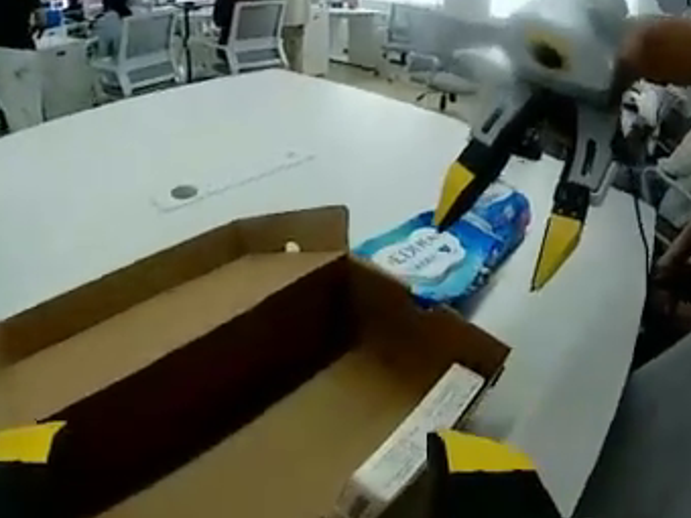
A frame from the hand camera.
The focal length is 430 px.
Looking through the camera, the surface at (433, 45) is about three hundred ninety centimetres away.
The distance separating the surface at (433, 45) and the surface at (452, 370) is roughly four hundred thirty centimetres.
From where the picture was taken, the surface at (324, 96) is about one hundred four centimetres away.
